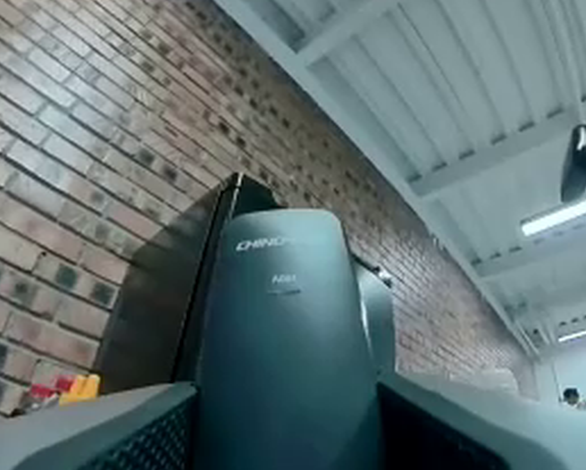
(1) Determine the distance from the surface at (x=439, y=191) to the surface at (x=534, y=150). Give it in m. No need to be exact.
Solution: Roughly 0.78 meters.
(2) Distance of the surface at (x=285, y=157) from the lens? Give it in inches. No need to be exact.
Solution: Roughly 52 inches.
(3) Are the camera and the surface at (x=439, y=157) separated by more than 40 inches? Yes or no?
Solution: Yes.
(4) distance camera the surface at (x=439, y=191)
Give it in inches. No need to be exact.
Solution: Roughly 102 inches.
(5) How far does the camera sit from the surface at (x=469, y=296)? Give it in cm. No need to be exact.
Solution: Roughly 293 centimeters.
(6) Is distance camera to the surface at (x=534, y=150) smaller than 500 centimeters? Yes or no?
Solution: Yes.
